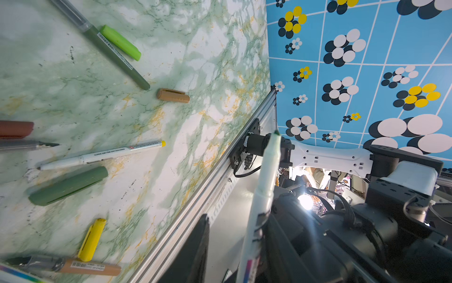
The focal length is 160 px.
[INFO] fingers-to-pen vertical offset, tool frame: up 4 cm
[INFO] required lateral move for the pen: right
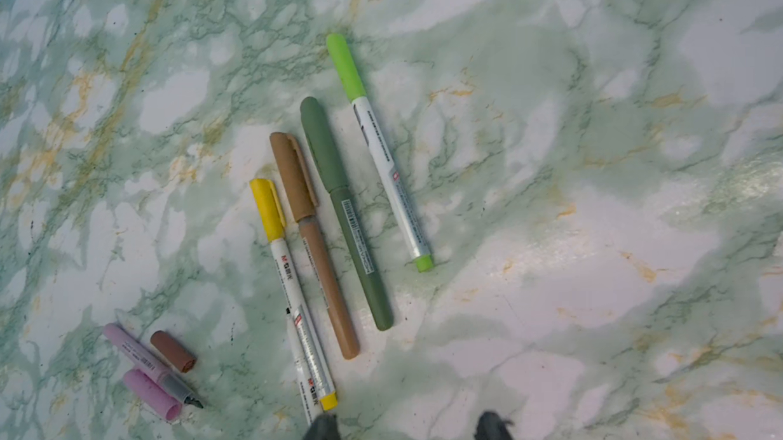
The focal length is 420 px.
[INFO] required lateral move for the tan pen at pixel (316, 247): left
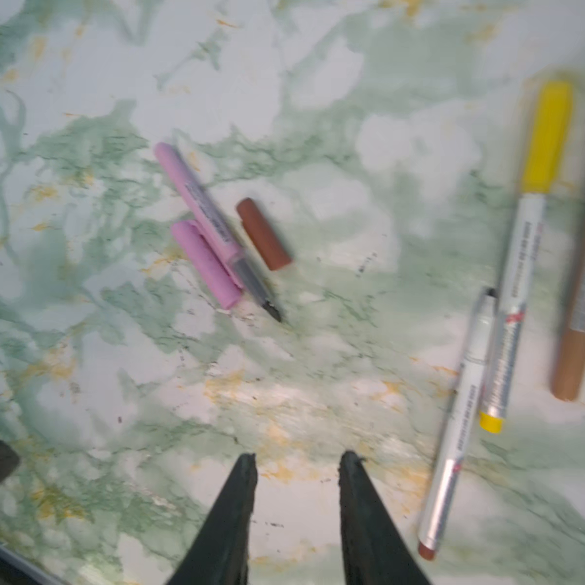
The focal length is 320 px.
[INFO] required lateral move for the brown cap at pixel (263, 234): left
